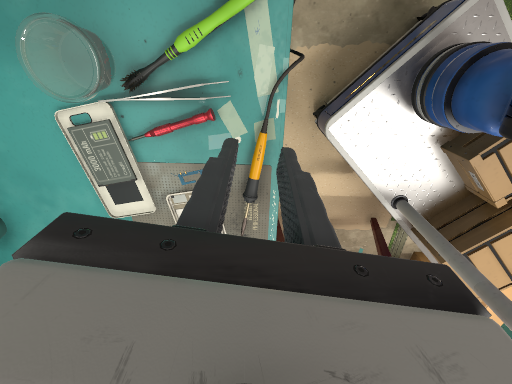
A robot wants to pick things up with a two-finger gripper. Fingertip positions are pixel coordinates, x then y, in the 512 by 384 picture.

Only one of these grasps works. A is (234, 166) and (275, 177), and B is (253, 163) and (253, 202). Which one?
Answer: A

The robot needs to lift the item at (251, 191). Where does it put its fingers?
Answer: [[243, 157], [271, 163]]

